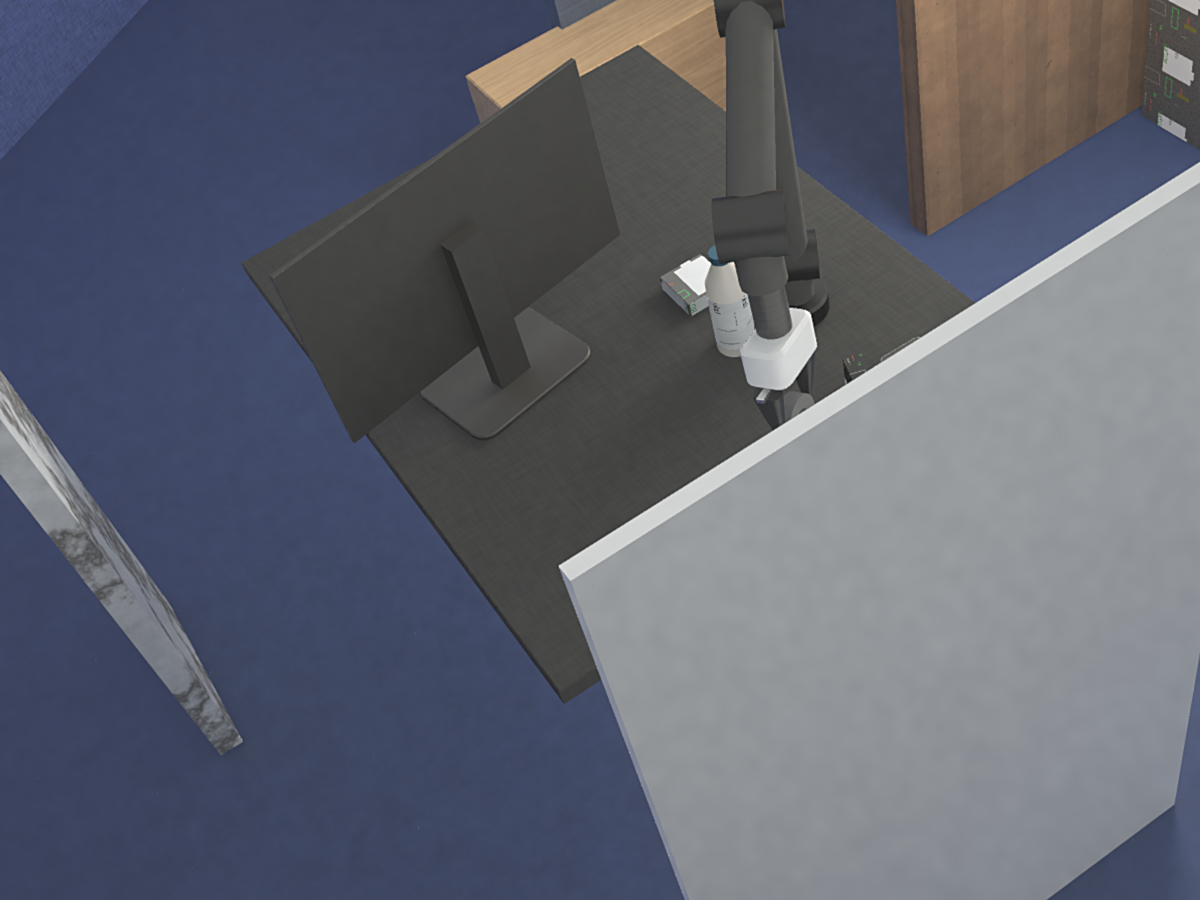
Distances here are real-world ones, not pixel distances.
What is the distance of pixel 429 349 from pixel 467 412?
0.425 ft

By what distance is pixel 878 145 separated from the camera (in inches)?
144.30

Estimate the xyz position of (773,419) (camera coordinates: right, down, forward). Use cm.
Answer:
(19.3, -3.4, 170.8)

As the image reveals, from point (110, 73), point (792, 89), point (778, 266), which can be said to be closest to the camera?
point (778, 266)

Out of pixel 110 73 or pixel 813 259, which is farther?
pixel 110 73

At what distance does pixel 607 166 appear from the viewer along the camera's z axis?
2.497 meters

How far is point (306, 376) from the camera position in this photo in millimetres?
3549

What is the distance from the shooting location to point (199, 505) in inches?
131.94

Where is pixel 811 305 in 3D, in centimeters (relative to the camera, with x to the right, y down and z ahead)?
(29.7, -20.3, 215.1)

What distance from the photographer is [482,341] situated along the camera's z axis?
2135 millimetres

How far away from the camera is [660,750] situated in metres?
1.519

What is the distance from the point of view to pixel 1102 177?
3.441m

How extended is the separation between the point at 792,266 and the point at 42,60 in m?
3.161

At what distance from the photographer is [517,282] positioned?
2.155 m

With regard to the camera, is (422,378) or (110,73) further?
(110,73)

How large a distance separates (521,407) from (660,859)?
2.924ft

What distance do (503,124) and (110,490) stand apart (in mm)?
1816
